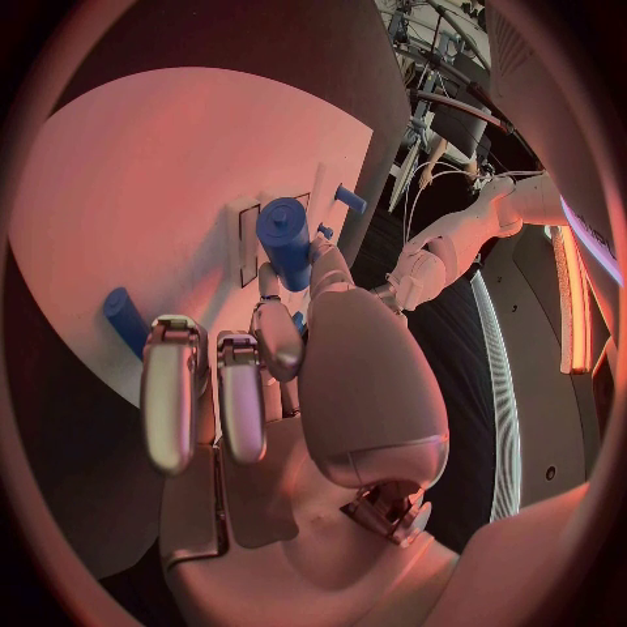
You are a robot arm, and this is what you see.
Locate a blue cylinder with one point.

(286, 242)

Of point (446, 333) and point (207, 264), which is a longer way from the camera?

point (446, 333)

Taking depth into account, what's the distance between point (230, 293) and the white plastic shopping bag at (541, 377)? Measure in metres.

not found

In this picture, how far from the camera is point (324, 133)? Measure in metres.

0.139

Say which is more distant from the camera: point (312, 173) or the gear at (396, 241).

not in view

